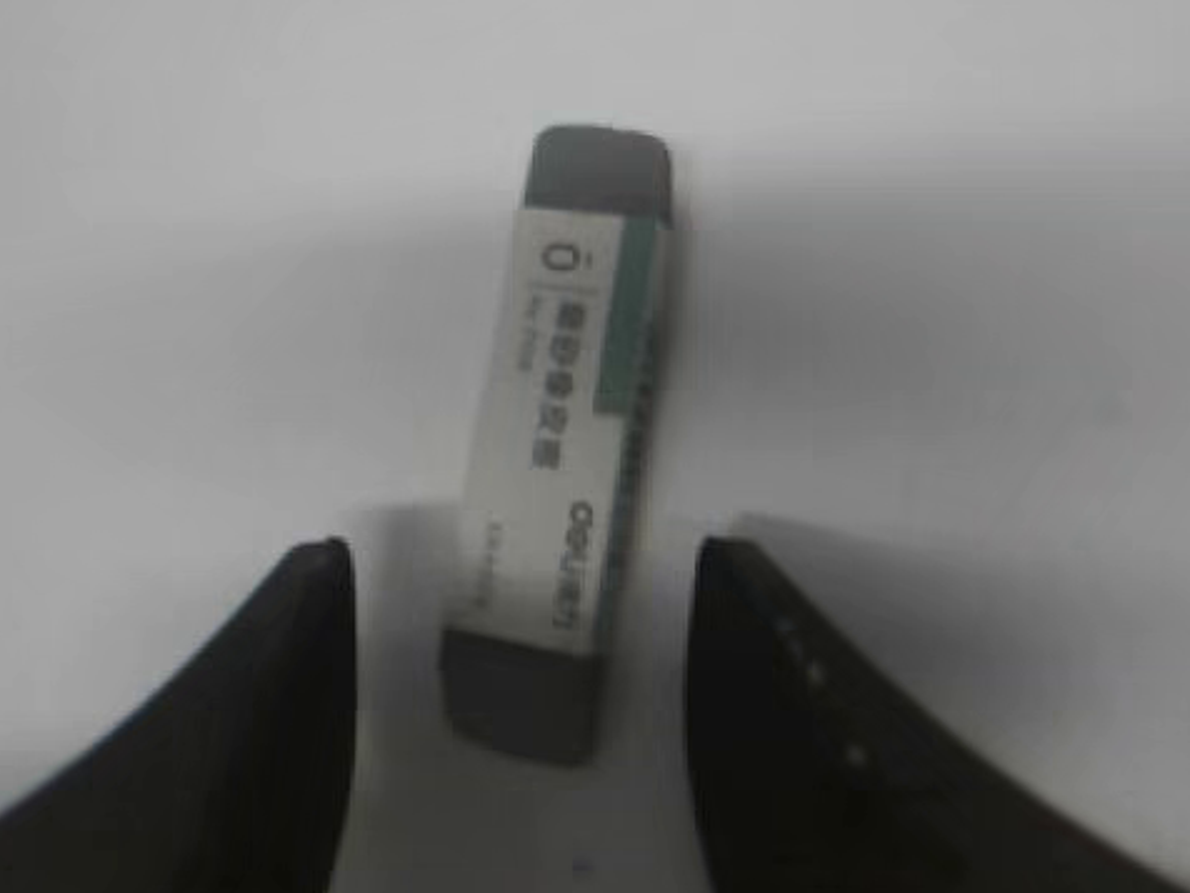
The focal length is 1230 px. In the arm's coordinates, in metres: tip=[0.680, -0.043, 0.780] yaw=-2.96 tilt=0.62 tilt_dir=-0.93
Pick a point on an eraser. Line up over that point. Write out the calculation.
Eraser: pixel (556, 451)
Spot straight below the gripper: (520, 670)
Offset right in the picture ≈ 0.004 m
Offset up in the picture ≈ 0.021 m
Picture right, in the arm's axes = (cos(yaw), sin(yaw)) = (cos(-2.96), sin(-2.96)) = (-0.984, -0.181)
Picture up, in the arm's axes = (-sin(yaw), cos(yaw)) = (0.181, -0.984)
Move = offset right × picture right + offset up × picture up = 0.004 × (-0.984, -0.181) + 0.021 × (0.181, -0.984) = (0.000, -0.021) m
New position = tip + move = (0.680, -0.043) + (0.000, -0.021) = (0.680, -0.064) m
Length of the move = √(0.000² + (-0.021)²) = 0.021 m
Lined up before moving (within 0.02 m)? 0.021 ≥ 0.02, so no
